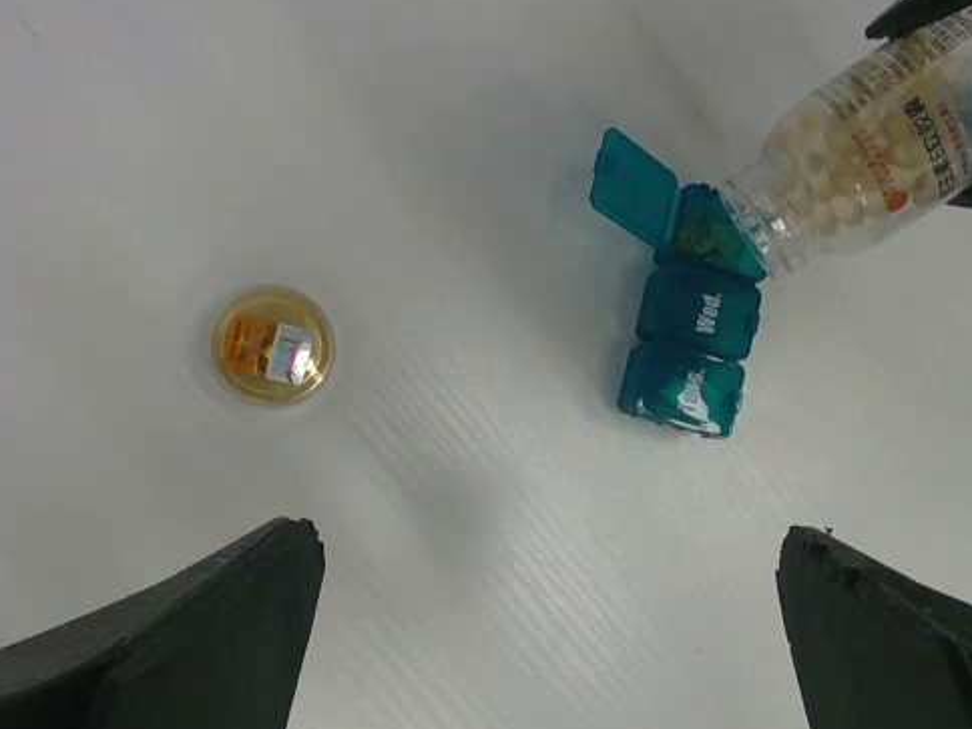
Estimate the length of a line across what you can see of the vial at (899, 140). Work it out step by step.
Actual size: about 4.7 cm
Edges: (853, 67), (938, 203)
Size in pixels = sqrt((938 - 853)^2 + (203 - 67)^2) = 160 px
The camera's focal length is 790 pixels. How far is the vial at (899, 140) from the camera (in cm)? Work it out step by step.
Distance from the camera = focal length * actual size / size in pixels = 790 * 4.7 / 160 = 23.2 cm
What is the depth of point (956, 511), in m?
0.338
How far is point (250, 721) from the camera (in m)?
0.116
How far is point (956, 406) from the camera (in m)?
0.338
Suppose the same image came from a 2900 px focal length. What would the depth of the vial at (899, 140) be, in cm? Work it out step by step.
Distance from the camera = focal length * actual size / size in pixels = 2900 * 4.7 / 160 = 85.2 cm
